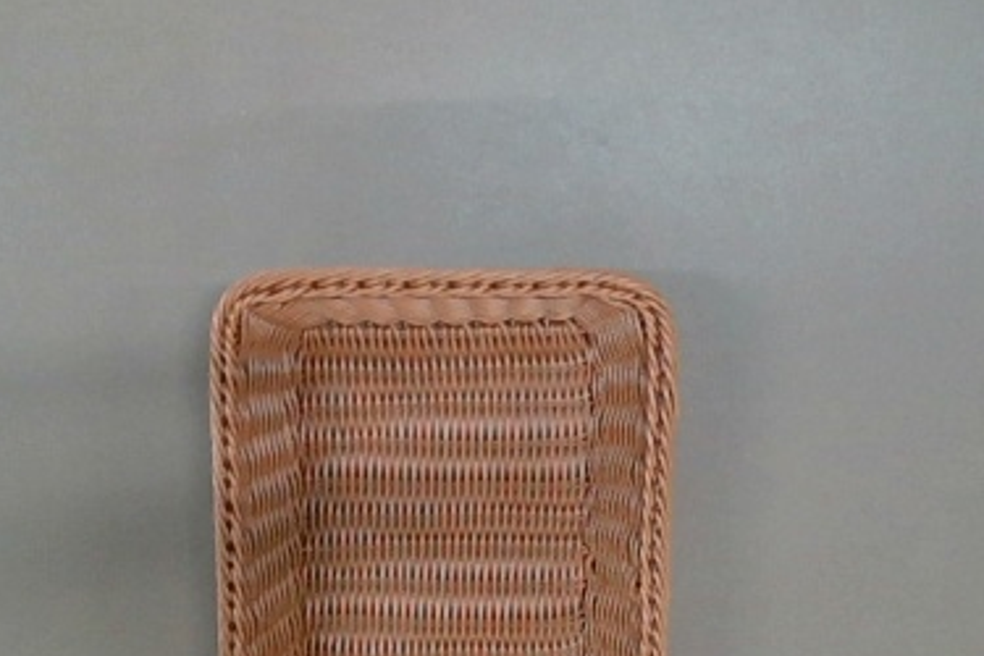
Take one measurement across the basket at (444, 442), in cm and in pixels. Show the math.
Actual size: about 23.9 cm
Edge pixels: (219, 572), (665, 572)
Size in pixels = 665 - 219 = 446 px
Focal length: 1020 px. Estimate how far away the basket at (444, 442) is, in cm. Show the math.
Depth = focal length * actual size / size in pixels = 1020 * 23.9 / 446 = 54.7 cm
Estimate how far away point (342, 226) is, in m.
0.581
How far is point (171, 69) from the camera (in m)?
0.569
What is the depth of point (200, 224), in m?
0.581
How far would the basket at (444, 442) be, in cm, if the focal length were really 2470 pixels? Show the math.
Depth = focal length * actual size / size in pixels = 2470 * 23.9 / 446 = 132.4 cm
